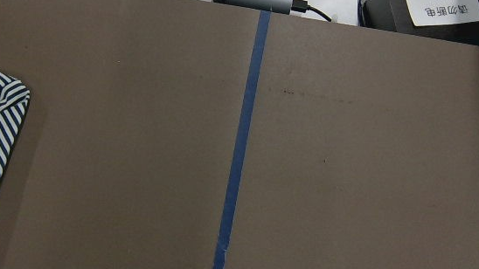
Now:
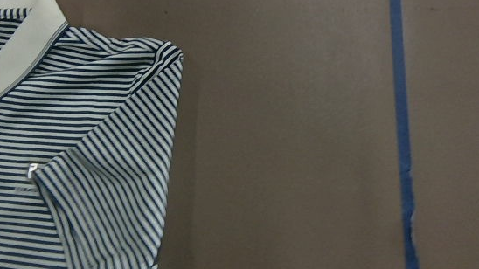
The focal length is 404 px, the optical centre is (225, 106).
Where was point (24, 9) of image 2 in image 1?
out of view
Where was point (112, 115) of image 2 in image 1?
out of view
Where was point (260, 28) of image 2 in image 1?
[117, 81]
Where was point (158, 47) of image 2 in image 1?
[5, 85]
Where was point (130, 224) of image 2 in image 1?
out of view
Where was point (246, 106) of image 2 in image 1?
[83, 161]
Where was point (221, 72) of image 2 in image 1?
[67, 120]
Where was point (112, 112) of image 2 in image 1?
out of view
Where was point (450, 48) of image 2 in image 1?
[292, 134]
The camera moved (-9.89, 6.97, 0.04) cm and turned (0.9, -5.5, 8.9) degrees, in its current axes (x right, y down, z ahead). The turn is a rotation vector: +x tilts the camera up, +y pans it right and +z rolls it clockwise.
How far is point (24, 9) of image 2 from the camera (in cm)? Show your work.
Same point in image 1: out of view, so can't triangulate
Depth by eye ≈ 40.5 cm
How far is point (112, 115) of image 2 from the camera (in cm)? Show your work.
Same point in image 1: out of view, so can't triangulate
Depth by eye ≈ 36.9 cm
